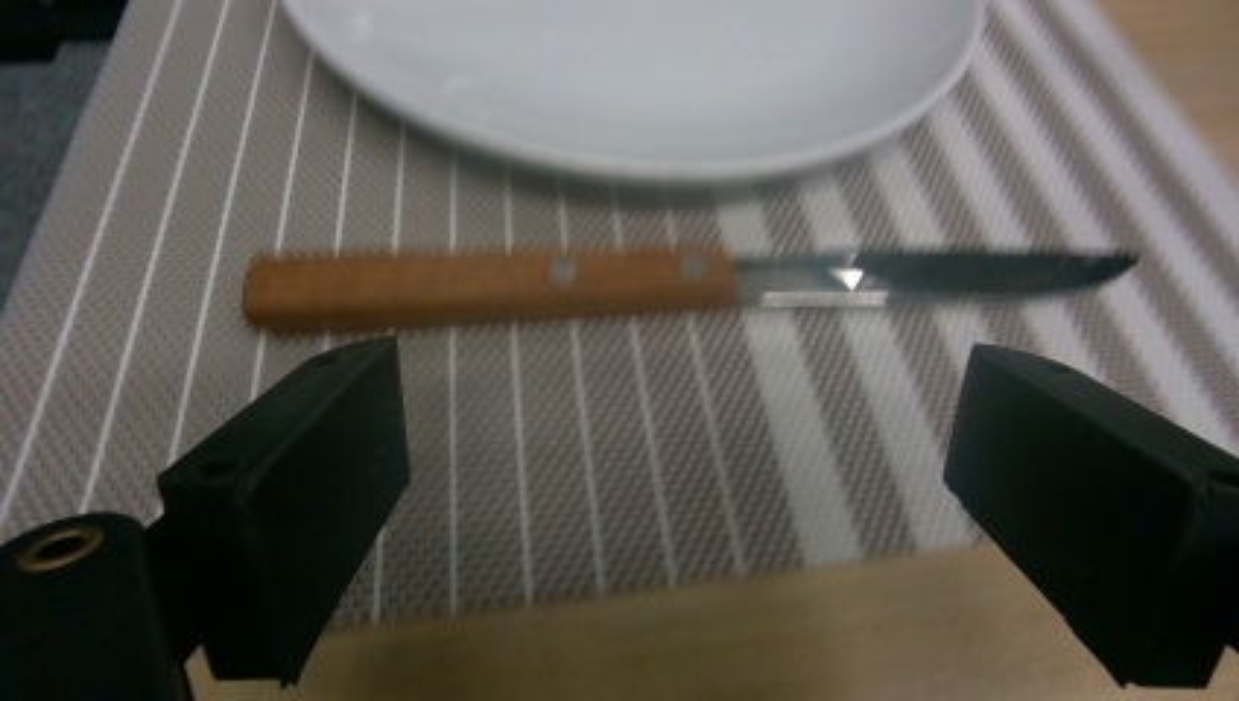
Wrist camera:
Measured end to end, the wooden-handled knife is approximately 8.0 inches.
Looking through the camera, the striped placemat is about 4.9 inches away.
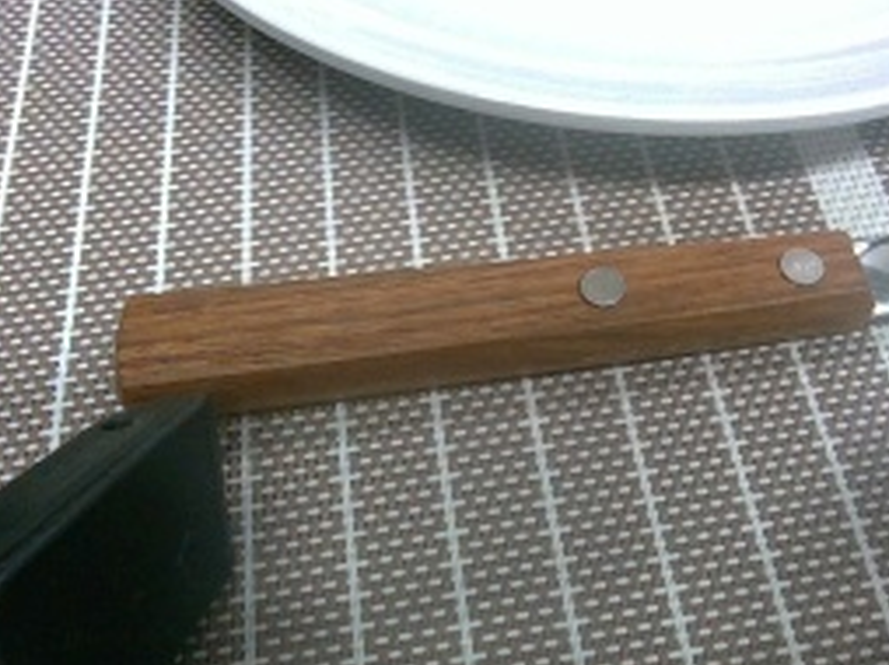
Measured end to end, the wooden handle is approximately 3.9 inches.
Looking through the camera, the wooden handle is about 3.9 inches away.
